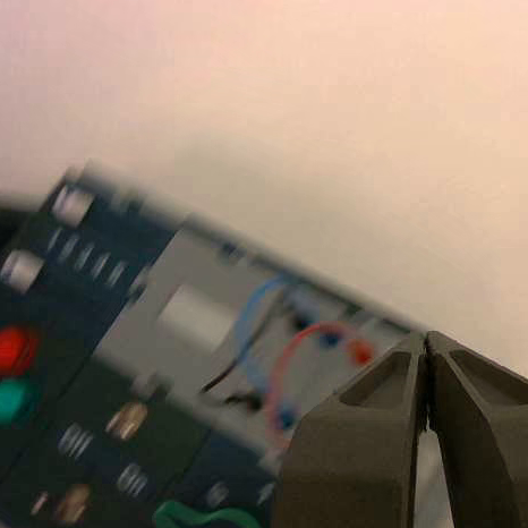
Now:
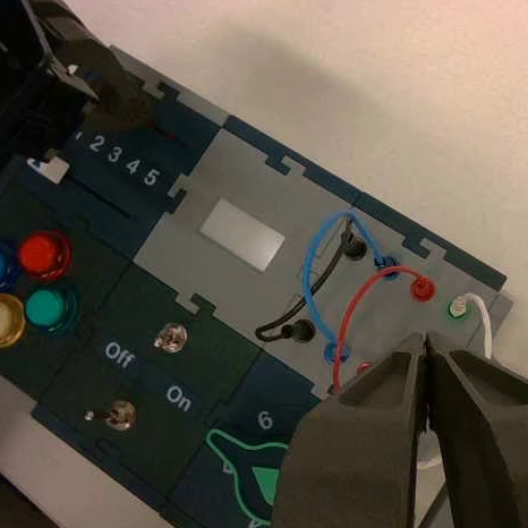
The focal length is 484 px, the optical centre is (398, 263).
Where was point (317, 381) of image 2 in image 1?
[267, 448]
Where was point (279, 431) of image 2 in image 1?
[233, 500]
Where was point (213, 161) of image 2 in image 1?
[174, 254]
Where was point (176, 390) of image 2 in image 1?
[132, 468]
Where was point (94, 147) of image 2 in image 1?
[66, 251]
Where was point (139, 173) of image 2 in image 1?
[106, 270]
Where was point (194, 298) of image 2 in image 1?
[152, 378]
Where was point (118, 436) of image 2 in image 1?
[69, 525]
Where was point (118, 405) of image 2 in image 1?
[72, 490]
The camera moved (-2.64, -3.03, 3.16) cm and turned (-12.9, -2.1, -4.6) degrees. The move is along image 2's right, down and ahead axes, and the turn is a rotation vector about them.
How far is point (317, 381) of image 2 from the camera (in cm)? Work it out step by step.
In image 1: (267, 448)
Lens distortion: small
With the camera's turn undone = (267, 448) rotated by (12.9, 2.1, 4.6) degrees = (283, 321)
Shift in y = 321 - 381 = -60 px
Pixels from centre = 321 - 263 = 58 px
Depth = (focal length * move down - pixels from centre * move ahead) / shift = (484 * (-3.03) - 58 * 3.16) / (-60) = (-1466.52 - 183.28) / (-60) = -1649.8 / (-60) = 27.5 cm
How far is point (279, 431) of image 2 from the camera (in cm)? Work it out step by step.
In image 1: (233, 500)
Lens distortion: small
With the camera's turn undone = (233, 500) rotated by (12.9, 2.1, 4.6) degrees = (251, 363)
Shift in y = 363 - 431 = -68 px
Pixels from centre = 363 - 263 = 100 px
Depth = (focal length * move down - pixels from centre * move ahead) / shift = (484 * (-3.03) - 100 * 3.16) / (-68) = (-1466.52 - 316) / (-68) = -1782.52 / (-68) = 26.2 cm
